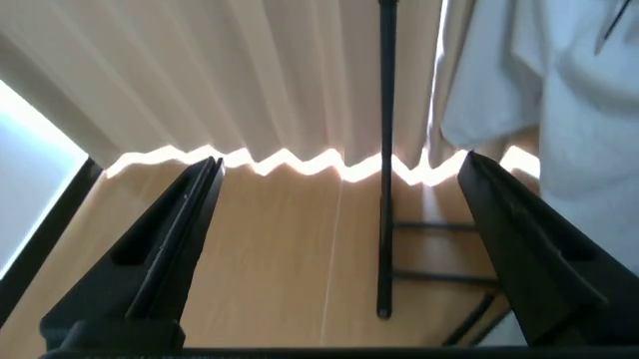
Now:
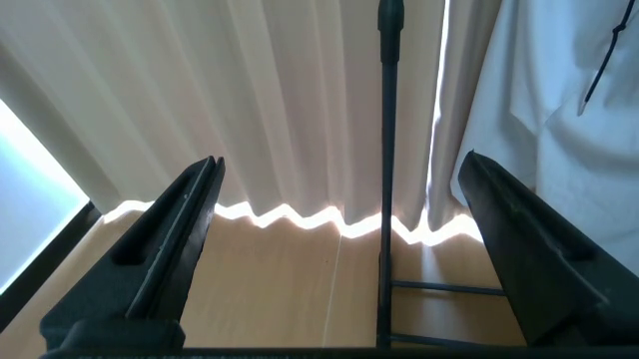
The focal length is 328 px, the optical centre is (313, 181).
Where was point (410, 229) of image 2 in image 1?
[411, 168]
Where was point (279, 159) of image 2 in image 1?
[275, 106]
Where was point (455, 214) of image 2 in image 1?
[456, 151]
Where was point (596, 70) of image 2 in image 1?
[619, 3]
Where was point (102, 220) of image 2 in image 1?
[104, 176]
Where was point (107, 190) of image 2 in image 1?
[105, 146]
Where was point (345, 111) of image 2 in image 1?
[342, 52]
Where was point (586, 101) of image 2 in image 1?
[605, 38]
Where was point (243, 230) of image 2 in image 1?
[244, 179]
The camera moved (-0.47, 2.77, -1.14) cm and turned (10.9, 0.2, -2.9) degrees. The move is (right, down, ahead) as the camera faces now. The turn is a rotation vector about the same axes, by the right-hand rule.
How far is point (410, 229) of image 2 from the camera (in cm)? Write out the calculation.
In image 1: (411, 168)
Lens distortion: small
Without the rotation = (411, 168) rotated by (-10.9, -0.2, 2.9) degrees = (410, 236)
Parallax in y = 236 − 229 = 7 px, too small to triangulate
Depth ≈ 120.8 cm
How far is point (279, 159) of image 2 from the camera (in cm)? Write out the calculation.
In image 1: (275, 106)
Lens distortion: small
Without the rotation = (275, 106) rotated by (-10.9, -0.2, 2.9) degrees = (277, 168)
Parallax in y = 168 − 159 = 9 px, too small to triangulate
Depth ≈ 106.6 cm
